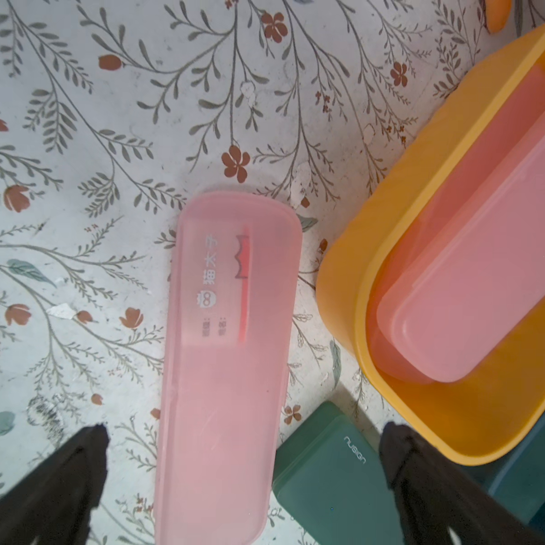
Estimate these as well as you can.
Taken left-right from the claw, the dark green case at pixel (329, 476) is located five centimetres right.
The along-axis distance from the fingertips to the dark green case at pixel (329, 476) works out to six centimetres.
